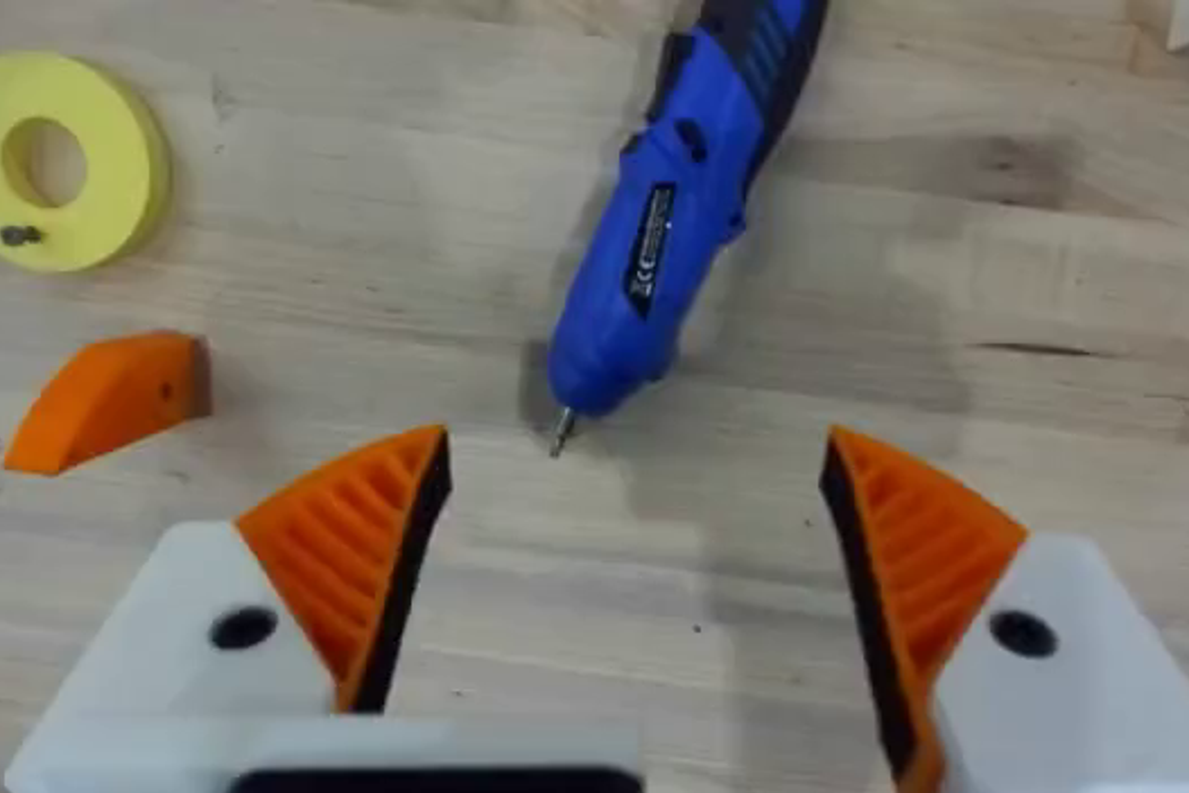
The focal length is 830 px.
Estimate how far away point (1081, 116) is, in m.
0.341
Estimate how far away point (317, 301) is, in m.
0.364
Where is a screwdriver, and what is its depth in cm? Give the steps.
Position in the image: (672, 215)
Opposite edges: (610, 195), (730, 242)
Apparent size = √((730 − 610)² + (242 − 195)²) = 129 px
Real size ≈ 5.1 cm
Depth = focal length × real size / apparent size = 830 × 5.1 / 129 = 32.8 cm
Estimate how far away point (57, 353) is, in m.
0.372
